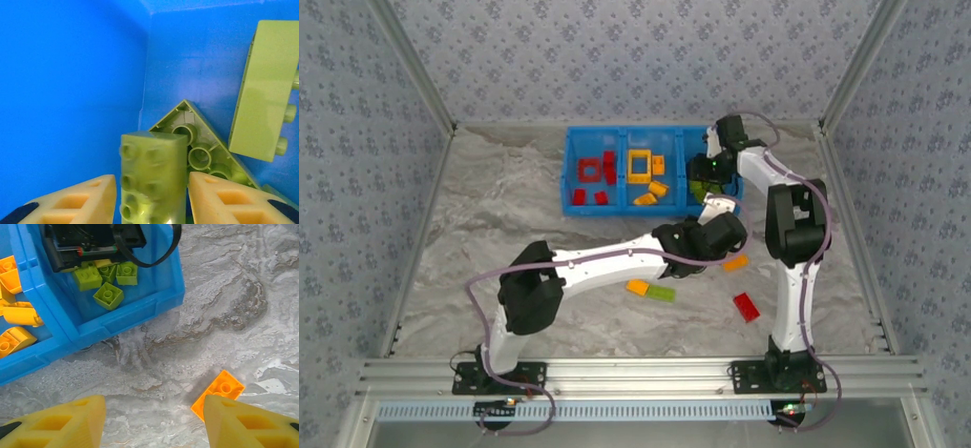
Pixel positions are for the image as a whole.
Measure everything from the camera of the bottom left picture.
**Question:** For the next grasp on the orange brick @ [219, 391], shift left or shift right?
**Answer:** right

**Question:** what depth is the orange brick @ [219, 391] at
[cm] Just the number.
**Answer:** 21.5

